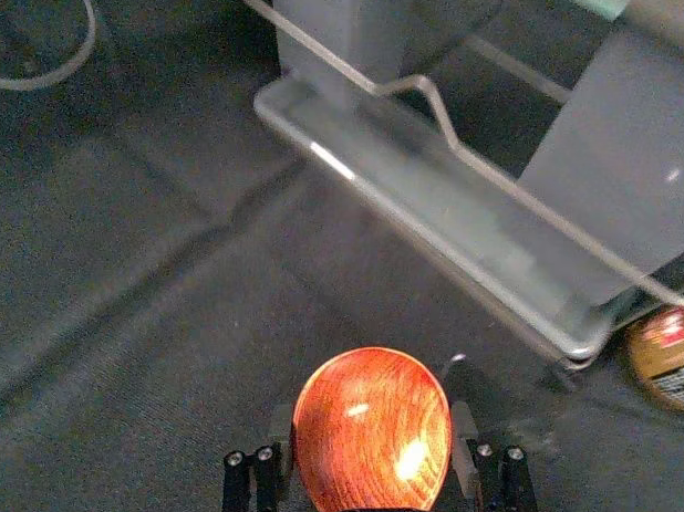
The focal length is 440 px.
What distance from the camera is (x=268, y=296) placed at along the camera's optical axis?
8.97 inches

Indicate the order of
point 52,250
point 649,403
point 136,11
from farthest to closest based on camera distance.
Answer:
point 136,11 > point 52,250 > point 649,403

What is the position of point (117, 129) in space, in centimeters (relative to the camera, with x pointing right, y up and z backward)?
(-14.0, 7.9, -27.0)

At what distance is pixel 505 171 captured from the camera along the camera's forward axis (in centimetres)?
27.7

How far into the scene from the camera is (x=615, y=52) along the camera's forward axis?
0.387 feet

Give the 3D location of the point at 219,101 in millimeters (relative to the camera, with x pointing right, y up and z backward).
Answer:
(-80, 101, -284)

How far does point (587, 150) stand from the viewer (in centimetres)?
14.3

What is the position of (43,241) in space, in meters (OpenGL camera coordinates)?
(-0.163, 0.008, -0.236)

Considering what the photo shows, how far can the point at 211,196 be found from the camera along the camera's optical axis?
0.826 feet

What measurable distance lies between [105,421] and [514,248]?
0.219 metres

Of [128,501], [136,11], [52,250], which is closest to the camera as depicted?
[128,501]

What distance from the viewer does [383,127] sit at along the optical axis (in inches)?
10.58

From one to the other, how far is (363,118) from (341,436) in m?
0.186

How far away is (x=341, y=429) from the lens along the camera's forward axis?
0.175 meters

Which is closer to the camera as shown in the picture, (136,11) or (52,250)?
(52,250)

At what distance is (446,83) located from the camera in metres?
0.309

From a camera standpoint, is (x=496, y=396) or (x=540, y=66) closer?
(x=496, y=396)

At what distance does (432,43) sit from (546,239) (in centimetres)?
21.0

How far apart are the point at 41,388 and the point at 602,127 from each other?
25.3cm

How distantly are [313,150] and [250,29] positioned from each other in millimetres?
133

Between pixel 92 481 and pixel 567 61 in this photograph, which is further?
pixel 567 61

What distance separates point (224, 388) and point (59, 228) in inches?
5.18

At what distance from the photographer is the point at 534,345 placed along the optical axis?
0.720 ft
